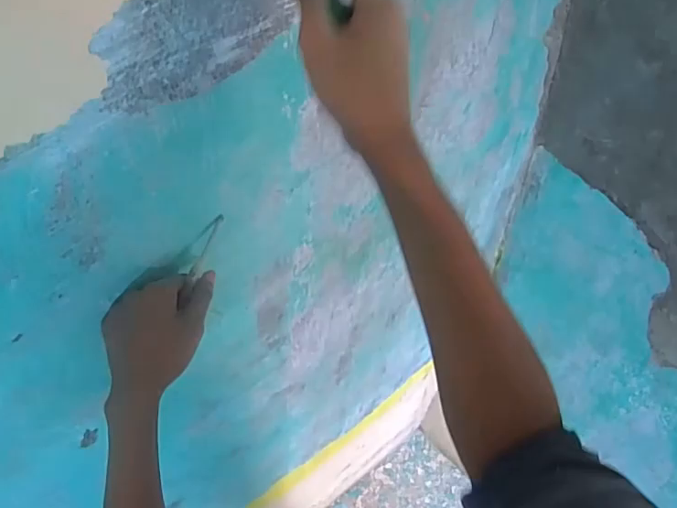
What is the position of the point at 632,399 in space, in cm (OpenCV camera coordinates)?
(77.2, 33.4, 126.6)

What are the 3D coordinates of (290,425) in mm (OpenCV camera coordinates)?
(-88, 338, 1080)

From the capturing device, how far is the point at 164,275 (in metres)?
0.52

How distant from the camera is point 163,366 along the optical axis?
458mm

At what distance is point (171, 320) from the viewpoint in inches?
18.66

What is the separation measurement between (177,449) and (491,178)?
2.409 feet

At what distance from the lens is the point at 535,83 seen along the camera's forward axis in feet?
3.10

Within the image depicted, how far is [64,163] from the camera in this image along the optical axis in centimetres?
36.1

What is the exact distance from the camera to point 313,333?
0.88 m

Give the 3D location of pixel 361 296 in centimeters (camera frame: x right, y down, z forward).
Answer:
(3.9, 7.0, 93.4)

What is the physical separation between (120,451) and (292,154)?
1.067 feet

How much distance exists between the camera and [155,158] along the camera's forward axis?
1.402 feet

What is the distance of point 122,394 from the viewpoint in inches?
17.08

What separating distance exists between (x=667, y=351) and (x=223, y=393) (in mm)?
957

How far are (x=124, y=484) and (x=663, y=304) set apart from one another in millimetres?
1108

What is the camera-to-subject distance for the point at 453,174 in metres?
0.90
